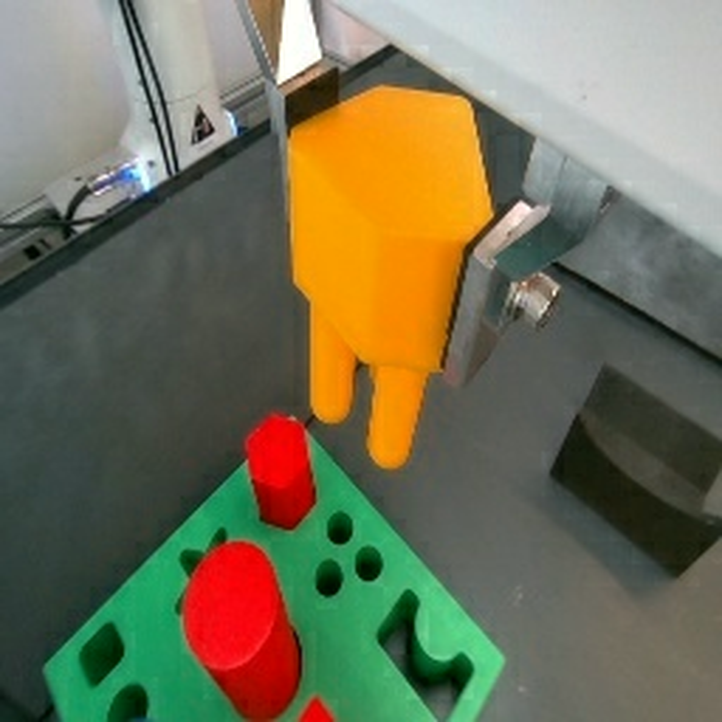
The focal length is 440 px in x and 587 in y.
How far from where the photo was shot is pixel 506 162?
0.618 metres

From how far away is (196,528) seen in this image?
355 millimetres

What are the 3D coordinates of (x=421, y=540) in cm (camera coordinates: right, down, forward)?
(6.3, 12.0, 40.1)

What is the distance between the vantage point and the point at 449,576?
383 millimetres

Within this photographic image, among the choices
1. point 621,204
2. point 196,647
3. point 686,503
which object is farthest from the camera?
point 621,204

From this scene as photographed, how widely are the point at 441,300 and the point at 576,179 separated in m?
0.044

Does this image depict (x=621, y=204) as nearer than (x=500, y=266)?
No

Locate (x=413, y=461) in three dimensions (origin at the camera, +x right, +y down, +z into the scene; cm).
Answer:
(6.1, 7.3, 44.3)

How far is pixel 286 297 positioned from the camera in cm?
45.2

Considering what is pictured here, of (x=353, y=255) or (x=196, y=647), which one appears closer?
(x=353, y=255)

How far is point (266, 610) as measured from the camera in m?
0.226

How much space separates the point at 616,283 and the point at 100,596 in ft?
1.987

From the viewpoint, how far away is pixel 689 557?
0.359 meters

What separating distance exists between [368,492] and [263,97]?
0.683 metres

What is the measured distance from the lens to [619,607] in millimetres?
367

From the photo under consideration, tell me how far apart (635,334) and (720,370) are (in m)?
0.088

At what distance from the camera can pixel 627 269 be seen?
0.538 m

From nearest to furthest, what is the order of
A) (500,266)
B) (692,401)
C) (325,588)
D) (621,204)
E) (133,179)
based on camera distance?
1. (500,266)
2. (325,588)
3. (692,401)
4. (621,204)
5. (133,179)

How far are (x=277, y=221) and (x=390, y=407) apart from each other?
0.326m

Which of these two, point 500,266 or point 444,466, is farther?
point 444,466

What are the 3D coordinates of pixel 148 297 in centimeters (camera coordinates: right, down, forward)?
(-17.7, -4.3, 38.1)

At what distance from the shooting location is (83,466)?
1.152ft

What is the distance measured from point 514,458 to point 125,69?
1.797ft
